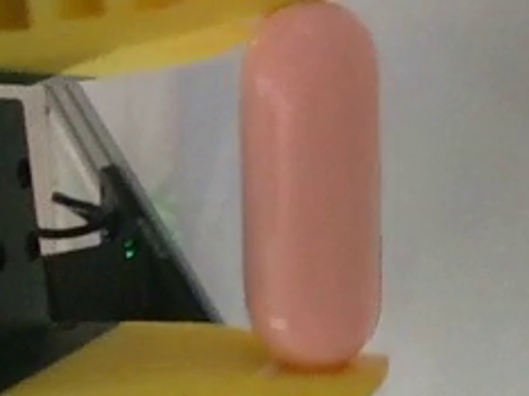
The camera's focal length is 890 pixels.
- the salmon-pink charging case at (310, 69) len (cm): 5.5
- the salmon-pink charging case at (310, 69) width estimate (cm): 2.0
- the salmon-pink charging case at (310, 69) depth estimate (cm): 12.7
